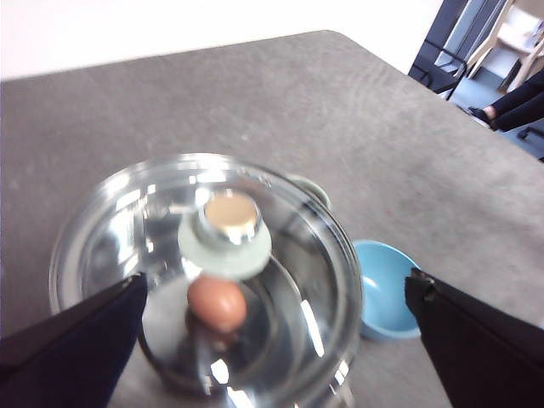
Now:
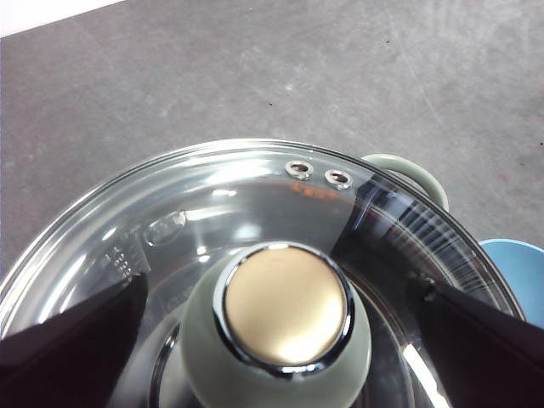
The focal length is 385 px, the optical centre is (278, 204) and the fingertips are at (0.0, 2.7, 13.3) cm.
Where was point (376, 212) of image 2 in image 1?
[289, 205]
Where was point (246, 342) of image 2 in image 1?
[214, 227]
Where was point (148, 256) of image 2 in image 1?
[145, 226]
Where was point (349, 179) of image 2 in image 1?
[271, 182]
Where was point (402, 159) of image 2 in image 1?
[310, 182]
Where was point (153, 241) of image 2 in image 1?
[149, 217]
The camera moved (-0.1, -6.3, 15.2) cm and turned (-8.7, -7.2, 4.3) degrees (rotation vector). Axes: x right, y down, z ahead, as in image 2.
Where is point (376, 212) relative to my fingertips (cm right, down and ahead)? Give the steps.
Same point in image 1: (289, 205)
Lens distortion: small
With the camera's turn undone = (289, 205) rotated by (8.7, 7.2, -4.3) degrees = (336, 143)
Parallax in y = 143 - 212 = -69 px
Pixels from centre = 143 - 204 = -61 px
Depth = (focal length × move down - pixels from centre × move ahead) / parallax = (385 × (-6.3) - (-61) × 15.2) / (-69) = (-2425.5 - (-927.2)) / (-69) = -1498.3 / (-69) = 21.7 cm
Right of the camera = (x - centre x) × depth / focal length = (376 - 278) × 21.7 / 385 = 5.5 cm
Down from the camera = (y - centre y) × depth / focal length = (212 - 204) × 21.7 / 385 = 0.5 cm
Offset = (right, down, depth) - fingertips = (5.5, 0.5, 21.7) - (0.0, 2.7, 13.3) = (5.5, -2.2, 8.4) cm
Between the fingers? no
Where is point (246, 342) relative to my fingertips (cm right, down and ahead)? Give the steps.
Same point in image 1: (214, 227)
Lens distortion: small
With the camera's turn undone = (214, 227) rotated by (8.7, 7.2, -4.3) degrees = (263, 171)
Parallax in y = 171 - 342 = -171 px
Pixels from centre = 171 - 204 = -33 px
Depth = (focal length × move down - pixels from centre × move ahead) / parallax = (385 × (-6.3) - (-33) × 15.2) / (-171) = (-2425.5 - (-501.6)) / (-171) = -1923.9 / (-171) = 11.3 cm
Right of the camera = (x - centre x) × depth / focal length = (246 - 278) × 11.3 / 385 = -0.9 cm
Down from the camera = (y - centre y) × depth / focal length = (342 - 204) × 11.3 / 385 = 4.1 cm
Offset = (right, down, depth) - fingertips = (-0.9, 4.1, 11.3) - (0.0, 2.7, 13.3) = (-0.9, 1.4, -2.0) cm
Between the fingers? yes
